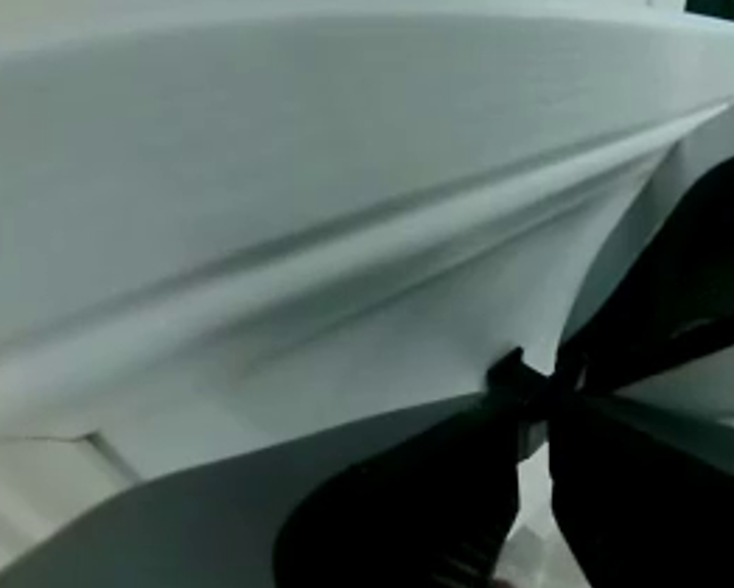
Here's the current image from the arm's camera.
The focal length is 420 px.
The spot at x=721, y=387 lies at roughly 7.0 cm from the camera.
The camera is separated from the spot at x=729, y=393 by 6.8 cm.
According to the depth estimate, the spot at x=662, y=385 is 8.2 cm from the camera.
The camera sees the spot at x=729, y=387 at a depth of 6.9 cm.
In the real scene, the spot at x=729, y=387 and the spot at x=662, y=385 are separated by 1.6 cm, point to point.
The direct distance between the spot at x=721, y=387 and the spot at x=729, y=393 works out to 0.2 cm.
